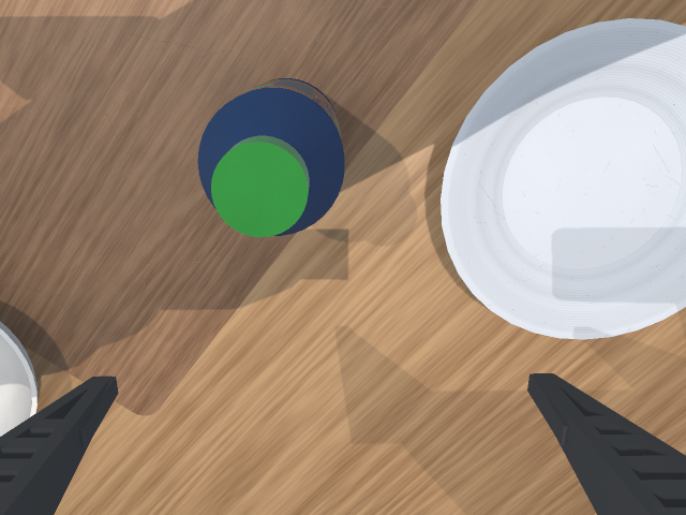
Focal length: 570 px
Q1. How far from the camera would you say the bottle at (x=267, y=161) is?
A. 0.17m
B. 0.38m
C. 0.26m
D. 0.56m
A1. A

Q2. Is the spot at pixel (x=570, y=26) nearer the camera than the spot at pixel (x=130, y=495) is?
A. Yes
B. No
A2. A

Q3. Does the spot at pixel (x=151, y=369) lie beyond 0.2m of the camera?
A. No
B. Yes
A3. B

